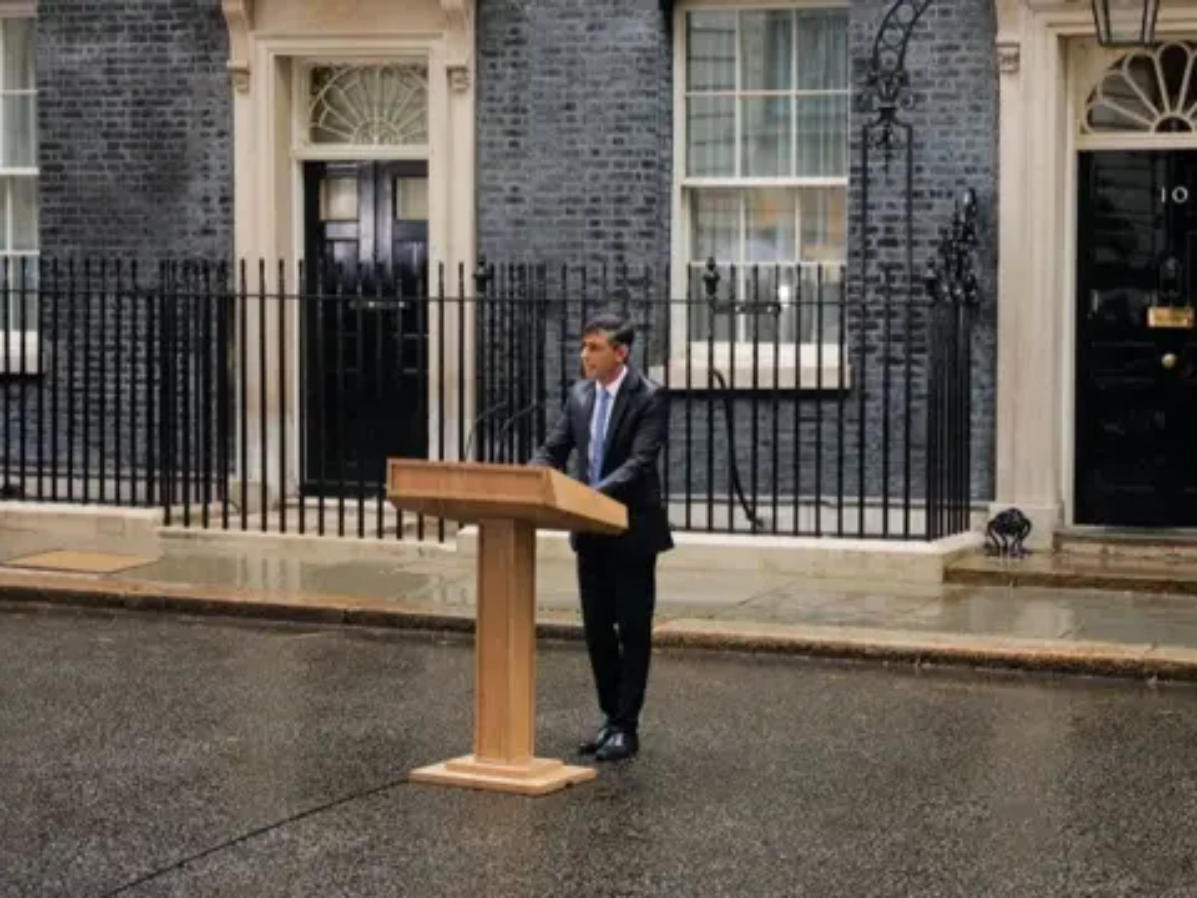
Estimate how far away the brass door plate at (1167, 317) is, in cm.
1482.8
